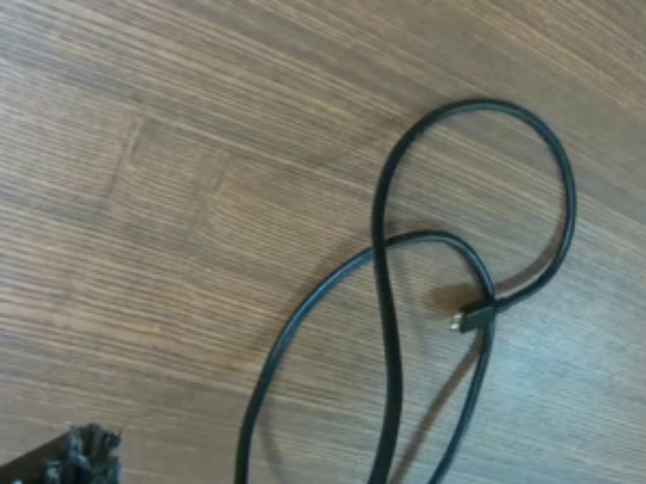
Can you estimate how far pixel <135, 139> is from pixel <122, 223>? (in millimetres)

36mm.

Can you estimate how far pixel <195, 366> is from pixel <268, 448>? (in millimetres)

56mm.

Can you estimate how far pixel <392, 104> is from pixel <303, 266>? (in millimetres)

87mm.

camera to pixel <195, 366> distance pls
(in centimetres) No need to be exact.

33cm.

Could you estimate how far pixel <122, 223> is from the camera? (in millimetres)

313mm.

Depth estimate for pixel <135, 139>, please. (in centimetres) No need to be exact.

31cm.

